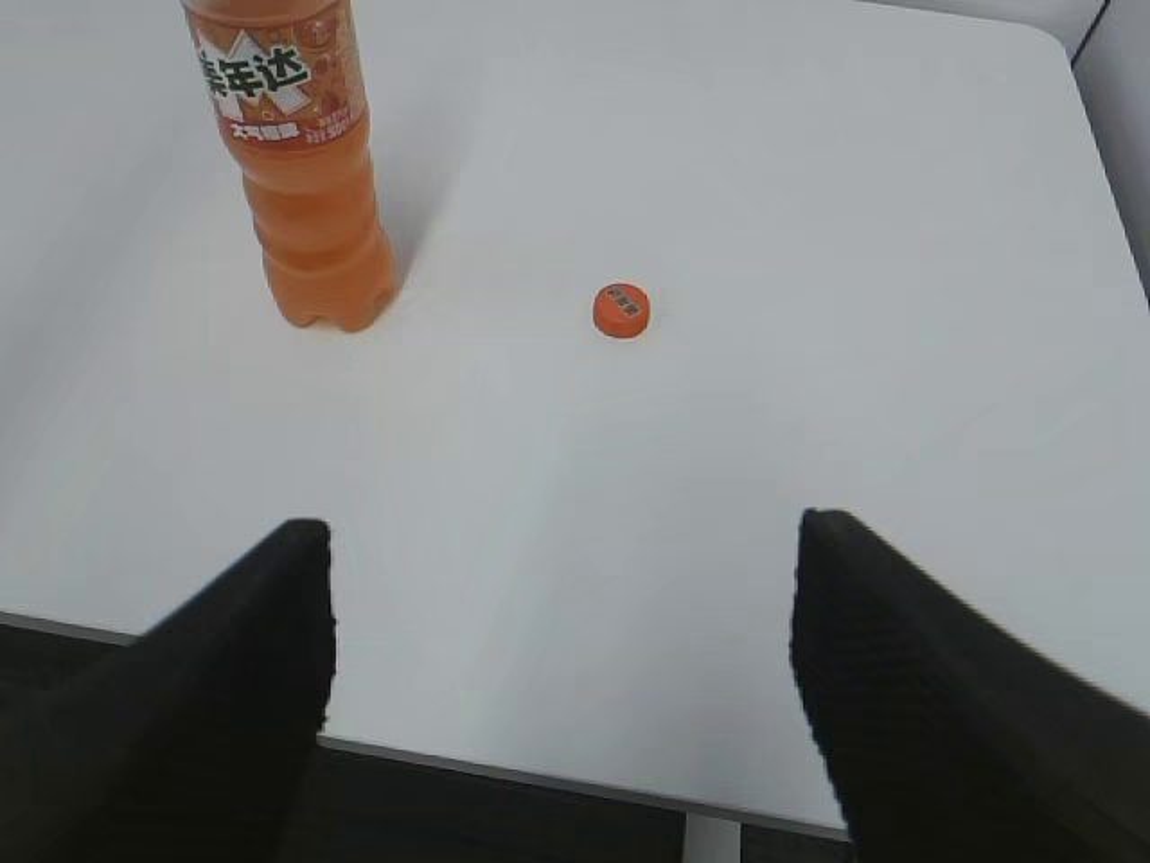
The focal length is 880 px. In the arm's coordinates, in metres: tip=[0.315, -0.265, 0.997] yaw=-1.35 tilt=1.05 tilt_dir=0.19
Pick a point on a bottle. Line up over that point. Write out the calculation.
Bottle: at (277, 58)
Where the gripper would land: below the picture
Gap right in the picture ≈ -0.102 m
Gap up in the picture ≈ 0.254 m
Picture right, in the arm's axes = (cos(yaw), sin(yaw)) = (cos(-1.35), sin(-1.35)) = (0.219, -0.976)
Picture up, in the arm's axes = (-sin(yaw), cos(yaw)) = (0.976, 0.219)
Move = gap right * picture right + gap up * picture up = -0.102 * (0.219, -0.976) + 0.254 * (0.976, 0.219) = (0.226, 0.155) m
Target = tip + move = (0.315, -0.265) + (0.226, 0.155) = (0.541, -0.110) m
Length of the move = sqrt(0.226^2 + 0.155^2) = 0.274 m
Lined up before moving (within 0.02 m)? 0.274 >= 0.02, so no
